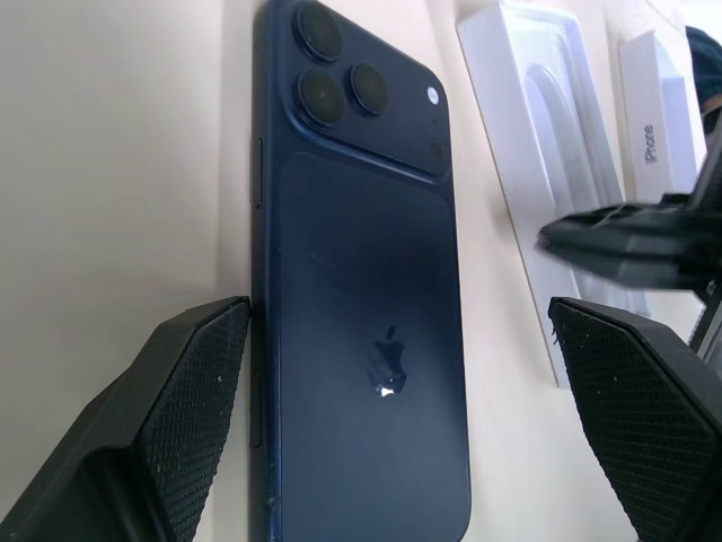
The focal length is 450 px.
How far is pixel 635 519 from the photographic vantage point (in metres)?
0.072

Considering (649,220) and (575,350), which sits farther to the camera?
(649,220)

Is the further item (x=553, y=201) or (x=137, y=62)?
(x=553, y=201)

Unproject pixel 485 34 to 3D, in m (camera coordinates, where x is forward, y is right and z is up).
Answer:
(0.179, 0.050, 0.099)

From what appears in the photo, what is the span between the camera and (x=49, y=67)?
0.081 metres

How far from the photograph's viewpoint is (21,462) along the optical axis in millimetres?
72

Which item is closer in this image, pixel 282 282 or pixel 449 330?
pixel 282 282

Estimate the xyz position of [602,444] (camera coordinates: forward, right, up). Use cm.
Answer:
(8.1, 4.5, -3.2)

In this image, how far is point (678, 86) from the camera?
1.183 feet

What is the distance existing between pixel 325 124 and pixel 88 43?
0.053 meters

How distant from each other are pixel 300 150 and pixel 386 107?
0.037 metres

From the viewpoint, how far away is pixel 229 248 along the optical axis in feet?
0.336

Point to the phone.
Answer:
(362,281)

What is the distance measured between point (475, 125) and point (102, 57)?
136mm

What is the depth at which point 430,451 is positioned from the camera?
5.10 inches

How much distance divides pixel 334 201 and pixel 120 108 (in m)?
0.051

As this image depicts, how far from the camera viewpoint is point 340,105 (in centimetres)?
11.6

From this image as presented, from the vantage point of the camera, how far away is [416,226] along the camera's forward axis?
0.447 feet
